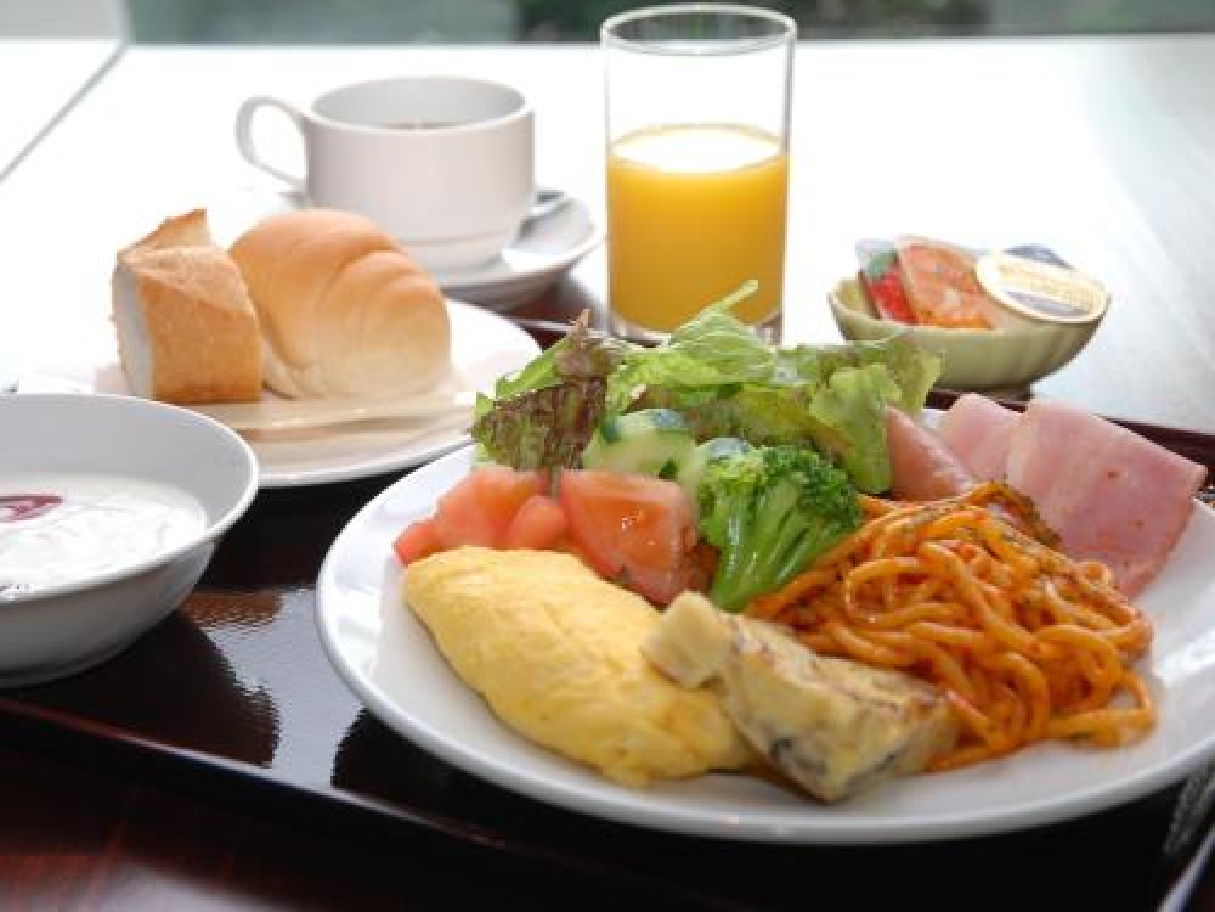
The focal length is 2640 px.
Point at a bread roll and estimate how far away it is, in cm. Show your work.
Location: (341, 307)
Edge pixels: (246, 232), (436, 380)
Size in the image = √((436 - 246)² + (380 - 232)²) = 241 px
True size ≈ 7.4 cm
Distance = focal length · true size / size in the image = 2640 · 7.4 / 241 = 81.1 cm
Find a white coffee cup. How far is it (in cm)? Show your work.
Location: (416, 161)
Edge pixels: (236, 120), (533, 188)
Size in the image = √((533 - 236)² + (188 - 120)²) = 305 px
True size ≈ 10.6 cm
Distance = focal length · true size / size in the image = 2640 · 10.6 / 305 = 91.8 cm
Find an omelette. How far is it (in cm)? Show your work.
Location: (569, 662)
Edge pixels: (414, 563), (730, 769)
Size in the image = √((730 - 414)² + (769 - 563)²) = 377 px
True size ≈ 8.8 cm
Distance = focal length · true size / size in the image = 2640 · 8.8 / 377 = 61.6 cm
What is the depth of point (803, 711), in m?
0.587
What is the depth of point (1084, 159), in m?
1.070
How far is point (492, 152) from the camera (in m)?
0.915
